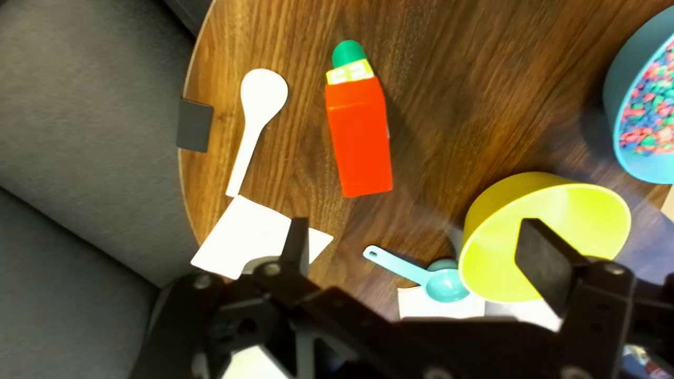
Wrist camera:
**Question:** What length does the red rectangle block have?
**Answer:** 6.7 centimeters

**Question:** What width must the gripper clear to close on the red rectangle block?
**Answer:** 2.9 centimeters

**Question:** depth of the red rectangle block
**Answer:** 20.1 centimeters

